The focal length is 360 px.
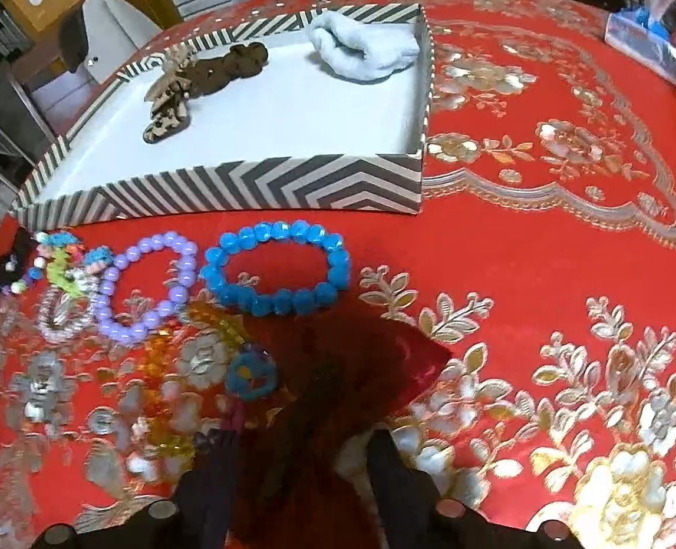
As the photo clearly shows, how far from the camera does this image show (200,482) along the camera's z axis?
7.8 cm

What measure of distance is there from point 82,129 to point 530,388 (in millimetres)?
422

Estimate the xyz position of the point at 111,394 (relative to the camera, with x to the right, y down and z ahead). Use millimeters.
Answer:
(-114, 56, 150)

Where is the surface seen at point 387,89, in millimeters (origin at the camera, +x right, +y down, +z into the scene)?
(37, -130, 230)

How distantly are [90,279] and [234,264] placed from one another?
10.0 cm

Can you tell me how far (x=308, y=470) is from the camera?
11.2 cm

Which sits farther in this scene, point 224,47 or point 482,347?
point 224,47

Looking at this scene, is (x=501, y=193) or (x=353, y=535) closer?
(x=353, y=535)

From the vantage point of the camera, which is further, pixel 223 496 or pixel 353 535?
pixel 353 535

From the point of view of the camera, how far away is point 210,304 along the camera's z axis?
161mm

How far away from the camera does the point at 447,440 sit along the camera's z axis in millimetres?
117

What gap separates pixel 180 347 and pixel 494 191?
17.2 cm

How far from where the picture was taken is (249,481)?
112 millimetres

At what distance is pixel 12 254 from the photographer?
231 millimetres

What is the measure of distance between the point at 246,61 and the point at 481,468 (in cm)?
32.6

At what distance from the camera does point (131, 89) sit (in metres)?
0.34

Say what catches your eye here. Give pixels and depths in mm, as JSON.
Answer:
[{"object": "chevron-striped box", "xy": [271, 189], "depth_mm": 171}, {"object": "grey scrunchie", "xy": [362, 52], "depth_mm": 228}, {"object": "dark red scrunchie", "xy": [325, 460], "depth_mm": 114}, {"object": "leopard-print bow", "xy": [176, 99], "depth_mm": 247}]

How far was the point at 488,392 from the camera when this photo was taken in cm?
12.3
